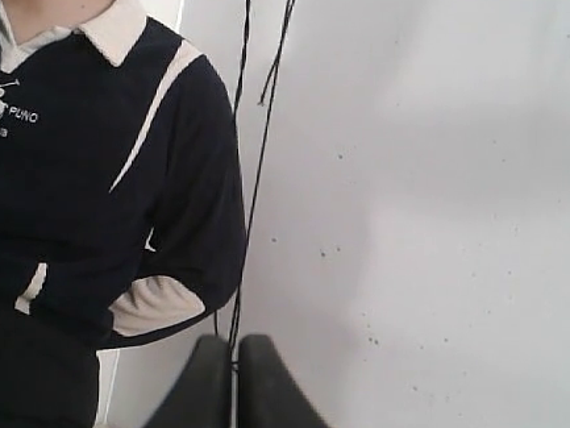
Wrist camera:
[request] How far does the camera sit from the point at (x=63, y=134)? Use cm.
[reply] ~66.0 cm
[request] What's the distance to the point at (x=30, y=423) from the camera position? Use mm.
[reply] ~654 mm
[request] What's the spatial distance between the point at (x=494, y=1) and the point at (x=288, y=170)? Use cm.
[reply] ~37.5 cm
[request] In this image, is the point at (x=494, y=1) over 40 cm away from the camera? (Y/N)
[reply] Y
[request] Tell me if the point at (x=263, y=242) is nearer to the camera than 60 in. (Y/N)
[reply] Y
